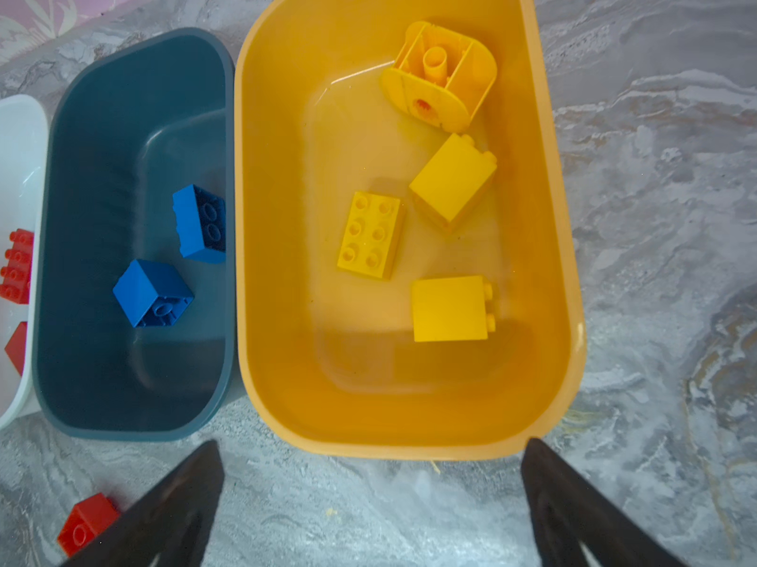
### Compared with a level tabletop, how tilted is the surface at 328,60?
82°.

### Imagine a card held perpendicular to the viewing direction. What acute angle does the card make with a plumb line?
74°.

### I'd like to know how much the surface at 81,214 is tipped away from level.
86°.

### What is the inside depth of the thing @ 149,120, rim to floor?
6 centimetres.

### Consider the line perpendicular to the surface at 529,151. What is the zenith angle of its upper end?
86°.

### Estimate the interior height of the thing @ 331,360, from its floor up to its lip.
6 centimetres.

